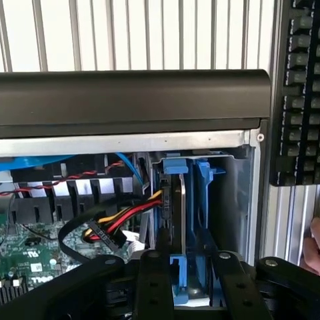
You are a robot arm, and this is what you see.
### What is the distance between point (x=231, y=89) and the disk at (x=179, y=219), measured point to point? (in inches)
3.9 in.

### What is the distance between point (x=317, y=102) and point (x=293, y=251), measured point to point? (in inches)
8.9 in.

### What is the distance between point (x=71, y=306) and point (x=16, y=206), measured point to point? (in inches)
7.4 in.

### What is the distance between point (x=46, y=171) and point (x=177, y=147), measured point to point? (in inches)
5.1 in.

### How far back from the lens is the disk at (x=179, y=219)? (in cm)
19.6 cm.

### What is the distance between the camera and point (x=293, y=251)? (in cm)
39.3 cm.

